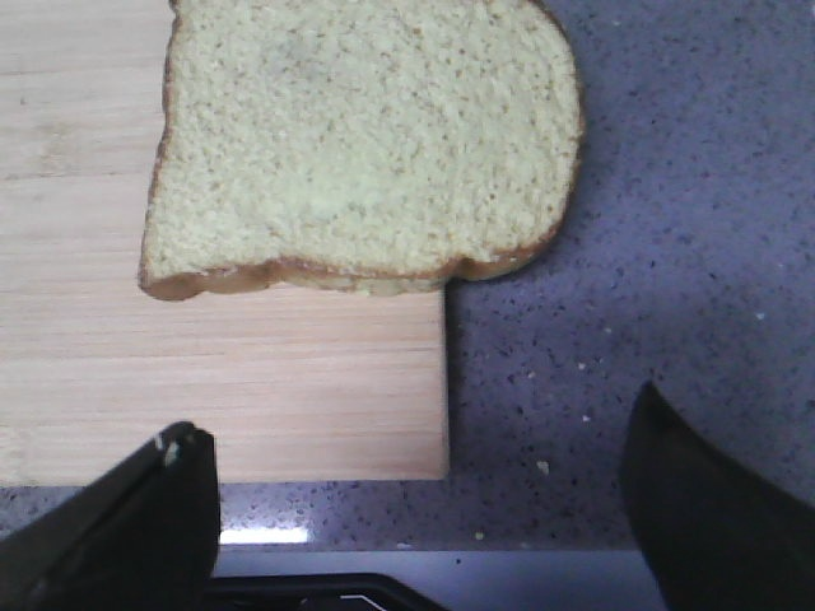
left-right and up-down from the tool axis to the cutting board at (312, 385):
left by 3.3 centimeters; down by 3.0 centimeters
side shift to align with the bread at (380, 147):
left by 1.1 centimeters
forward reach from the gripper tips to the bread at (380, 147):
11.1 centimeters
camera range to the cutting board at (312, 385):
20.5 centimeters
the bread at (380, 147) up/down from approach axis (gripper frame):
up by 4.3 centimeters
